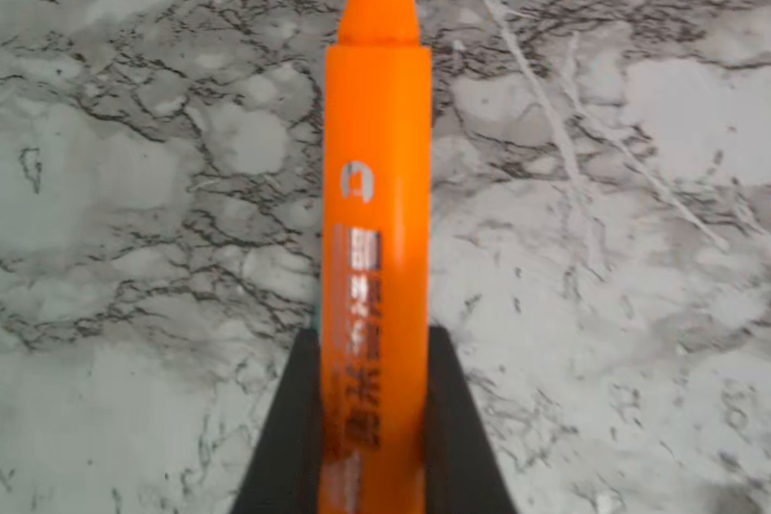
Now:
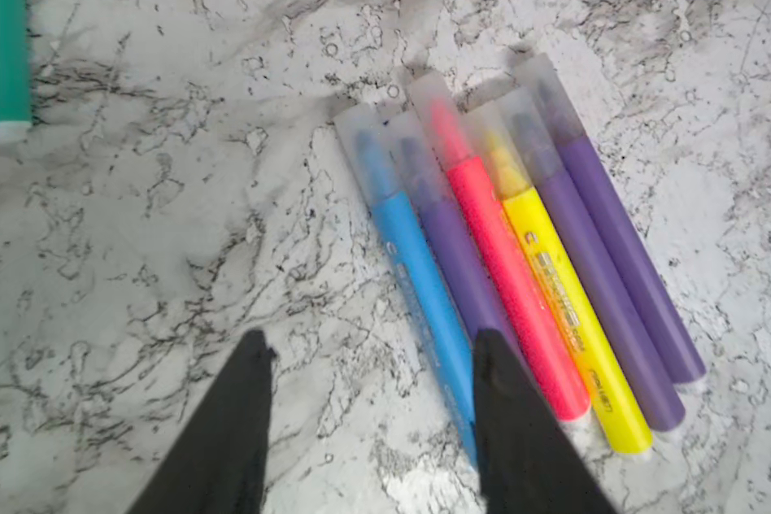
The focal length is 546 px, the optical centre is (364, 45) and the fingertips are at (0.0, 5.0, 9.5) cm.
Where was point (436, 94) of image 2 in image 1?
out of view
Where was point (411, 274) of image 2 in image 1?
out of view
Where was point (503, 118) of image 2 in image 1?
out of view
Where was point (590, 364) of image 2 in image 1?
out of view
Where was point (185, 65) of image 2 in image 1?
[537, 364]
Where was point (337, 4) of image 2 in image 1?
[757, 353]
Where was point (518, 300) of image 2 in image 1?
out of view
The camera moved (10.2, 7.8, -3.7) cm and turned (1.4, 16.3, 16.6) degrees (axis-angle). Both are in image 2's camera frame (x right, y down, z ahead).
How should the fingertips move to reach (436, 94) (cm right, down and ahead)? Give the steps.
Match in image 1: out of view, so can't triangulate
Depth ≈ 22.3 cm
Right of the camera = (x - centre x) * depth / focal length = (436 - 364) * 22.3 / 546 = 2.9 cm
Down from the camera = (y - centre y) * depth / focal length = (94 - 45) * 22.3 / 546 = 2.0 cm
From the fingertips = (right, down, depth) - fingertips = (2.9, 2.0, 22.3) - (0.0, 5.0, 9.5) = (2.9, -3.0, 12.8) cm
Between the fingers? no
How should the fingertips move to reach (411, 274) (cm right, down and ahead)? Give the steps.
Match in image 1: out of view, so can't triangulate
Depth ≈ 20.2 cm
Right of the camera ≈ 1.7 cm
Down from the camera ≈ 8.0 cm
From the fingertips = (right, down, depth) - fingertips = (1.7, 8.0, 20.2) - (0.0, 5.0, 9.5) = (1.7, 3.0, 10.7) cm
Between the fingers? no
